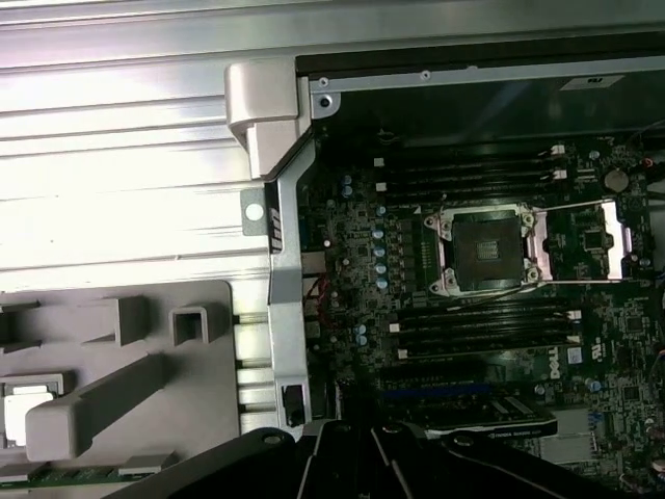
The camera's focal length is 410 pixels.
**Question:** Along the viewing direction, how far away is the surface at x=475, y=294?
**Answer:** 34.6cm

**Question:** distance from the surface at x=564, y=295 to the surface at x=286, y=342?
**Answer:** 26.6cm

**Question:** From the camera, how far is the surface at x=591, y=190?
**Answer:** 34.9cm

